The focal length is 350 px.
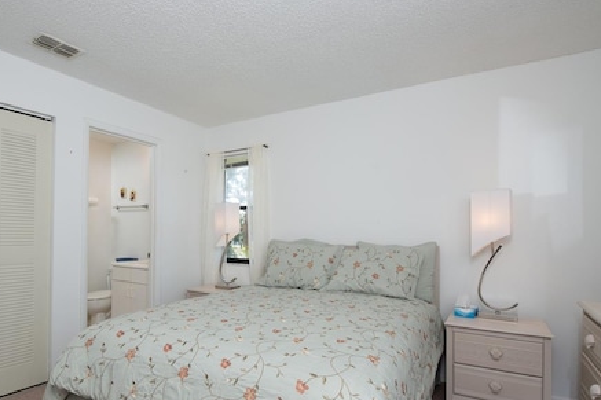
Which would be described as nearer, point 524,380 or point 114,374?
point 114,374

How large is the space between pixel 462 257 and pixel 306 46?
78.2 inches

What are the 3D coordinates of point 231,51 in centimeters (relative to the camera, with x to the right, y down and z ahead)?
(-50, -103, 254)

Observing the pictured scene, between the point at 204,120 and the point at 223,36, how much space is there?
5.86 feet

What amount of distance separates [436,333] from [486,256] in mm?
745

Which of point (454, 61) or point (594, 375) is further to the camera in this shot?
point (454, 61)

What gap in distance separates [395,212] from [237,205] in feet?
5.38

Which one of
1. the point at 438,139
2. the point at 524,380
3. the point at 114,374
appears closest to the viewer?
the point at 114,374

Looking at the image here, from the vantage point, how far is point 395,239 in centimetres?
315

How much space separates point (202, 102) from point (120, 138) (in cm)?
85

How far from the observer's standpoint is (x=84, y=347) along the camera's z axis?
161 cm

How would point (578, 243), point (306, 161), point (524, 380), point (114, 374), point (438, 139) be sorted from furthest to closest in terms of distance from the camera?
point (306, 161) → point (438, 139) → point (578, 243) → point (524, 380) → point (114, 374)

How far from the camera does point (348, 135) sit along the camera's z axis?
3476 millimetres

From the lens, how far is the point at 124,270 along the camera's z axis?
12.4ft

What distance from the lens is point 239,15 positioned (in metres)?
2.13

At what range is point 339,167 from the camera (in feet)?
11.4

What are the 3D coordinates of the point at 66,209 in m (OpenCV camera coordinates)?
(-1.91, 0.08, 2.70)

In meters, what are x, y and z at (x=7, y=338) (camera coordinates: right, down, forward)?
(-2.11, 0.99, 2.26)

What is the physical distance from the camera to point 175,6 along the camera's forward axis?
201 centimetres

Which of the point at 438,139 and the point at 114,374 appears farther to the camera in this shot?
the point at 438,139

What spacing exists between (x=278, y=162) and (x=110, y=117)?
1.66 metres

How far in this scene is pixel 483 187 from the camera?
290 cm

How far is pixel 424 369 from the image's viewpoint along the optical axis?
1.99 m
